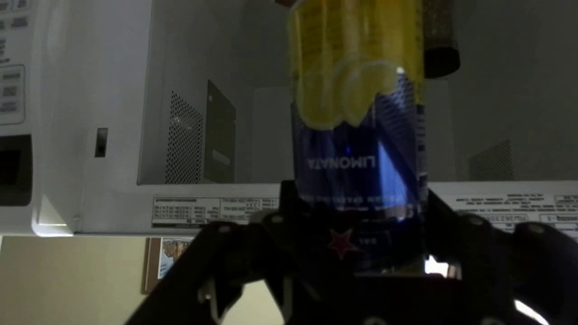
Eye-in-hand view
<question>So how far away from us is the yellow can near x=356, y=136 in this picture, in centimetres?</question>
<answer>Approximately 12.3 cm.</answer>
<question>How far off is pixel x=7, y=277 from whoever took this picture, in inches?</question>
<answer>Approximately 81.4 in.</answer>
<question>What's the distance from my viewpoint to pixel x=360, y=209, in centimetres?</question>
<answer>Approximately 12.5 cm.</answer>
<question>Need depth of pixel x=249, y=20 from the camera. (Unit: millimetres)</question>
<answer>Approximately 416 mm.</answer>
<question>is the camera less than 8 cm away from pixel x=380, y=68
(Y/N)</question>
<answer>N.</answer>
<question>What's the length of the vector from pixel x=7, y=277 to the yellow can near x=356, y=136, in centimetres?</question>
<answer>Approximately 274.2 cm.</answer>
